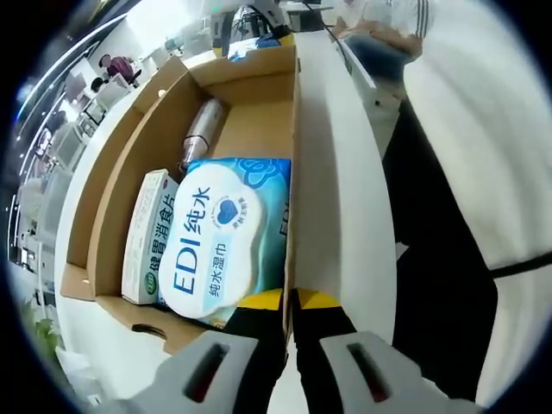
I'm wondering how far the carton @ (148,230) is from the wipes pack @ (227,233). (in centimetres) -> 7.4
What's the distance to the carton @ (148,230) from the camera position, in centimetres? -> 11.5
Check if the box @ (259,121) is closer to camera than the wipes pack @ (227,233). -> Nope.
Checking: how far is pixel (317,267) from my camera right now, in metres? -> 0.155
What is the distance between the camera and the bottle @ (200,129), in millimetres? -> 195
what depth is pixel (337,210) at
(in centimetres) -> 17.2
